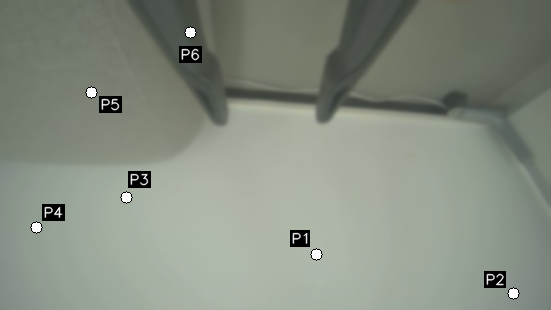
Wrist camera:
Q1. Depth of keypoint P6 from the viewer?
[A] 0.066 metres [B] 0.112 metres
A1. A

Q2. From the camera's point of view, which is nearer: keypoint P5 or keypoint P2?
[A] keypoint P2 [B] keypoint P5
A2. B

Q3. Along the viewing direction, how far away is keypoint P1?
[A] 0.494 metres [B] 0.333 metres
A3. A

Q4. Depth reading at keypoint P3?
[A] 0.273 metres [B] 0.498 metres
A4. B

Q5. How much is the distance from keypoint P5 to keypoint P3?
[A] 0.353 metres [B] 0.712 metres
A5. A

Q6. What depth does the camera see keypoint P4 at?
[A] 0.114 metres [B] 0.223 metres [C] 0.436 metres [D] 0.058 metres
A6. C

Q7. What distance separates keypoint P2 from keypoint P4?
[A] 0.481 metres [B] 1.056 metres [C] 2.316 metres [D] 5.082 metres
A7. B

